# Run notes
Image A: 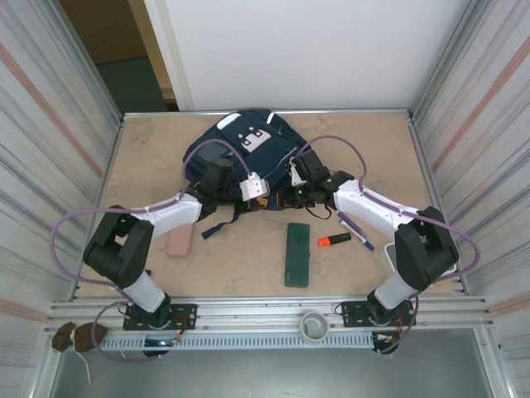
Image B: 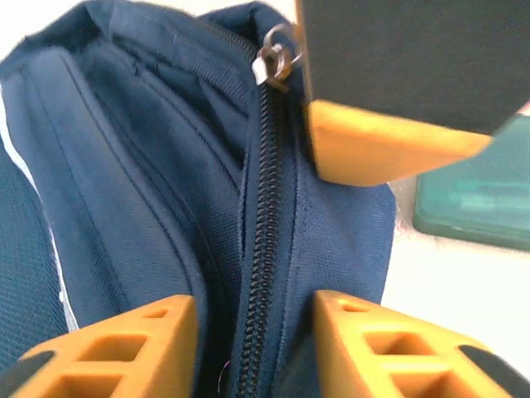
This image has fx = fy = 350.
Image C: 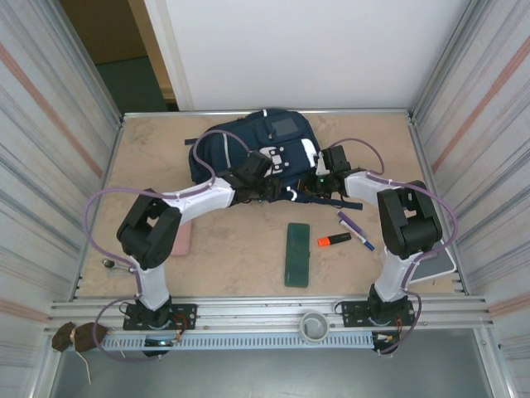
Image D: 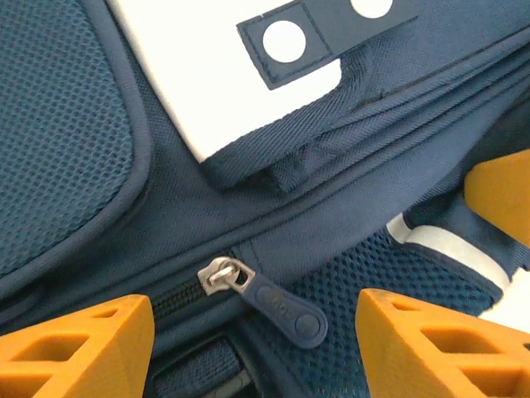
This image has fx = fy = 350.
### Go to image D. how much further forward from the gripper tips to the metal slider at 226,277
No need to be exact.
Around 12mm.

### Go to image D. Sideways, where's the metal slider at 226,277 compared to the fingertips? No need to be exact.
8mm left.

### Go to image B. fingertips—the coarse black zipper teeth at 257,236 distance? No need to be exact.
Around 24mm.

